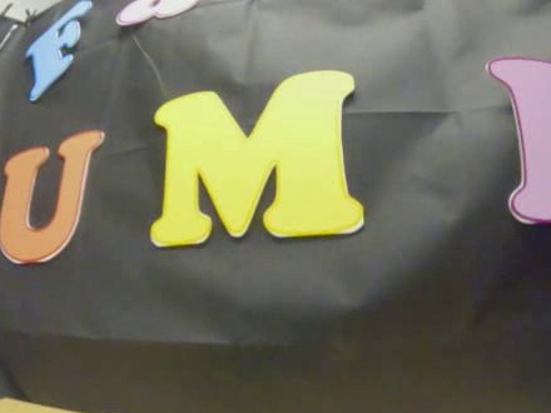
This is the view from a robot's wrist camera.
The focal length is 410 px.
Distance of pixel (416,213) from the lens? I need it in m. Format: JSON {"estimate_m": 0.533}
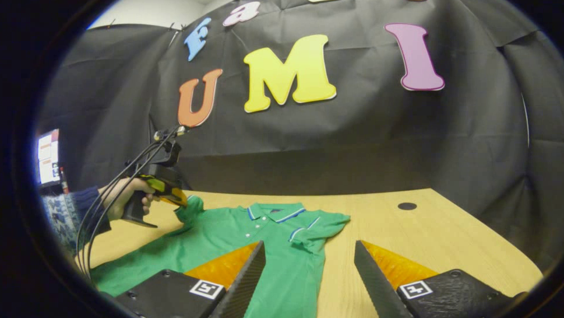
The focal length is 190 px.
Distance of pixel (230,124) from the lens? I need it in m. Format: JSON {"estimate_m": 0.704}
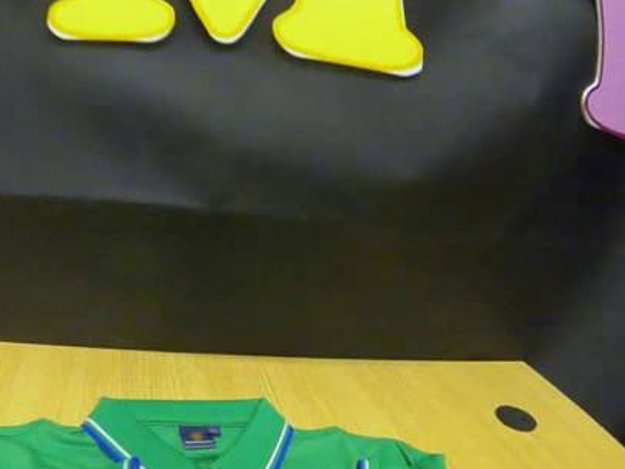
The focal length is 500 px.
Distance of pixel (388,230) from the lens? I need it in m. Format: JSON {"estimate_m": 0.461}
